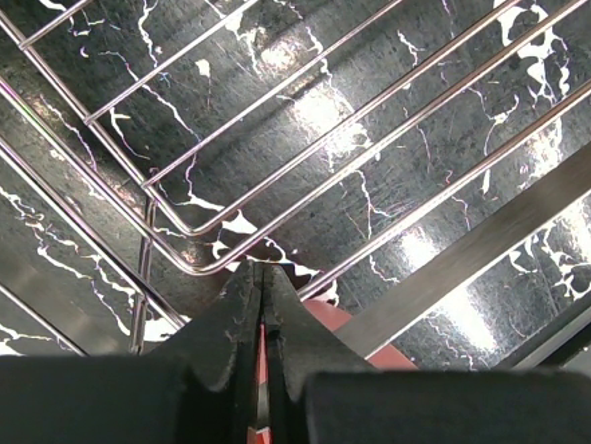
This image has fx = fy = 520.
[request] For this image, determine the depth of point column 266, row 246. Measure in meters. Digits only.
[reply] 0.24
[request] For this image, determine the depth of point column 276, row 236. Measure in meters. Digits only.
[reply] 0.24
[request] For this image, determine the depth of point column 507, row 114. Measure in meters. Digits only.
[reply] 0.26
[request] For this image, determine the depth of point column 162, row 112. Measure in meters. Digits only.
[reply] 0.20
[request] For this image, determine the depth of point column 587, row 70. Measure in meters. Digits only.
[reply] 0.26
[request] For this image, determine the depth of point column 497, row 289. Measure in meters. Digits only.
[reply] 0.31
